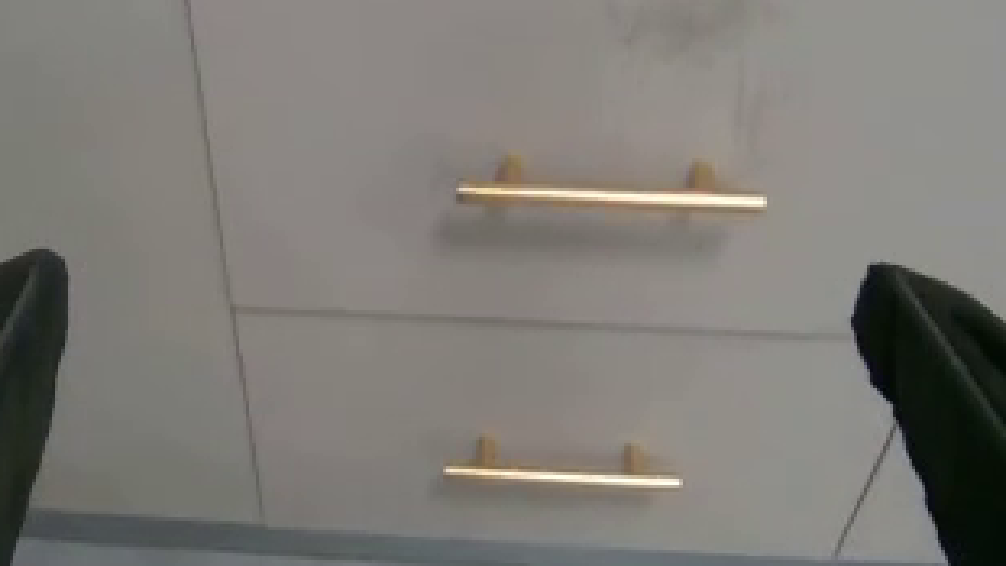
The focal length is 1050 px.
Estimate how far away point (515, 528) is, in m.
0.718
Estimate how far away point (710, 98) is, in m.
0.481
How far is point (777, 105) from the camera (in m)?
0.481
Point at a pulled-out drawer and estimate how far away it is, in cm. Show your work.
Location: (745, 415)
Edge pixels: (255, 420), (878, 451)
Apparent size = √((878 − 255)² + (451 − 420)²) = 624 px
Real size ≈ 38.2 cm
Depth = focal length × real size / apparent size = 1050 × 38.2 / 624 = 64.3 cm
